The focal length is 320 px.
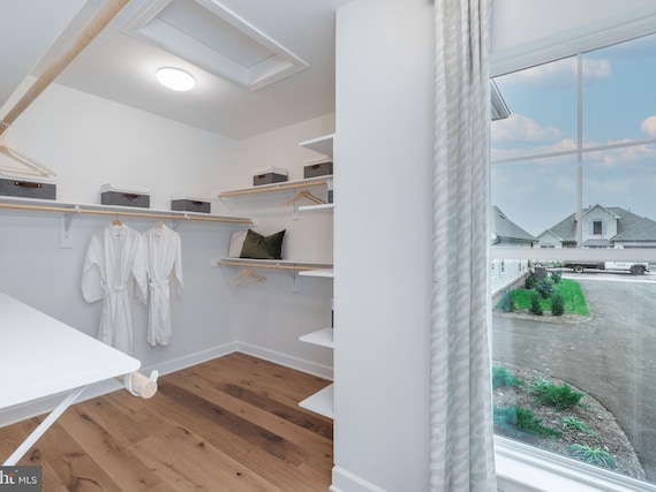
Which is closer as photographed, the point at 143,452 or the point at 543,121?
the point at 543,121

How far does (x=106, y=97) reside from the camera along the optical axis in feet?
8.69

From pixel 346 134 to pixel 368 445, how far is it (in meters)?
1.52

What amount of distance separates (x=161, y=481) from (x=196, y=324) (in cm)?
172

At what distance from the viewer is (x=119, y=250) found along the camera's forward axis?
2.66 m

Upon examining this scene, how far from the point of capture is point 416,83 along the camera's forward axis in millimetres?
1396

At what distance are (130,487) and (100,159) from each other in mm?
2360

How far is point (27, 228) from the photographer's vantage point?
2320 mm

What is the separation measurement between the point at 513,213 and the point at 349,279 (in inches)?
30.9

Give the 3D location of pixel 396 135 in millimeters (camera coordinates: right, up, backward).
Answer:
(308, 501, -1456)

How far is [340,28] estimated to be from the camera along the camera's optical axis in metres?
1.65

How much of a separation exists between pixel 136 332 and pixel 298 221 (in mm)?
1748

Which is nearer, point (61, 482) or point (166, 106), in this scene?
point (61, 482)

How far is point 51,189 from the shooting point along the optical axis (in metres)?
2.24

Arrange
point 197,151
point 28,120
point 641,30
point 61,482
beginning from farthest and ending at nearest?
point 197,151
point 28,120
point 61,482
point 641,30

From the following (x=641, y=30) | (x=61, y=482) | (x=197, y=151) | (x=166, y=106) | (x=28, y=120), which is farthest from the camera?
(x=197, y=151)

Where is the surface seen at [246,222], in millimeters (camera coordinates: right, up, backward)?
(-865, 244, -3414)

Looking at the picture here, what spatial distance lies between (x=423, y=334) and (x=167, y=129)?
3.00 meters

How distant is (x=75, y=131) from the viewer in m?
2.53

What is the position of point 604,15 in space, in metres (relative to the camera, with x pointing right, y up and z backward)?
(0.92, 0.76, -1.06)

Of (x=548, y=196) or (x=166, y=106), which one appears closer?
(x=548, y=196)

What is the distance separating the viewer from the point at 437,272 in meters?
1.24

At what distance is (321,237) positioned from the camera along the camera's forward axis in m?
2.97
